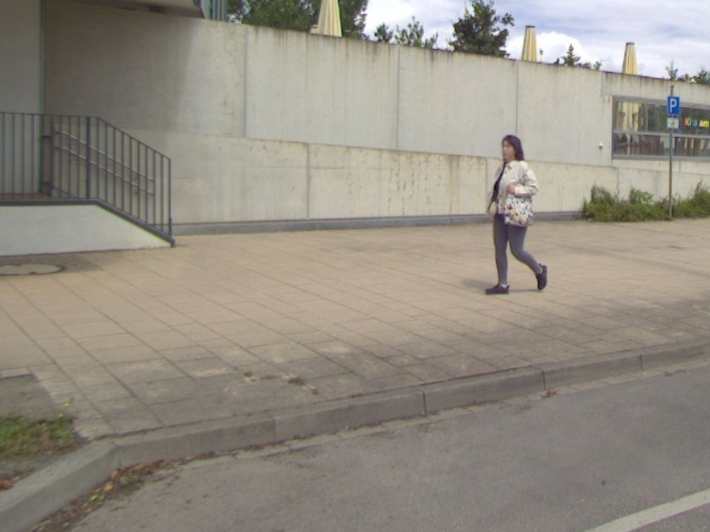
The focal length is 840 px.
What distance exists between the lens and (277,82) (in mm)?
15296

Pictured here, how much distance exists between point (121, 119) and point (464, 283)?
753cm

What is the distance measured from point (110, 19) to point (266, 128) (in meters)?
3.05

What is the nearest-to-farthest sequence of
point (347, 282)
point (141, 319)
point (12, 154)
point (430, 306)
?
point (141, 319) < point (430, 306) < point (347, 282) < point (12, 154)

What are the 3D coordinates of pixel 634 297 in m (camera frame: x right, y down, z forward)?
(2.85, 0.32, 8.33)

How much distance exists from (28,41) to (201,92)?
2679mm

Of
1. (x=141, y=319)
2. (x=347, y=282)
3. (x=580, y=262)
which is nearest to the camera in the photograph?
(x=141, y=319)

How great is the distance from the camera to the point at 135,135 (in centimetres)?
1257

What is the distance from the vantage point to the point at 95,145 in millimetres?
12231

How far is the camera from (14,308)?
746cm

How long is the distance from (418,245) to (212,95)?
522 cm

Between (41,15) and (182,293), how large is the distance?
7.16 meters

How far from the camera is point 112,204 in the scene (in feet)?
40.9

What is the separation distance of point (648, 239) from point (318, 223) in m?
5.49

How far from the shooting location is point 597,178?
689 inches

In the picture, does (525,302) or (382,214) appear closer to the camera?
(525,302)

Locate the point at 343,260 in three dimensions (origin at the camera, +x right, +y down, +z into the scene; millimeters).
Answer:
(-112, -66, 10155)

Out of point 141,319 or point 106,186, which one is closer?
point 141,319

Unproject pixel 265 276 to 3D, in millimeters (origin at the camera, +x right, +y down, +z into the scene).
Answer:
(-904, 83, 9104)

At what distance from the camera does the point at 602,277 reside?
367 inches

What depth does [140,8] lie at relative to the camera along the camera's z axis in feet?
46.0

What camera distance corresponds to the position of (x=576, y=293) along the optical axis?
8427mm
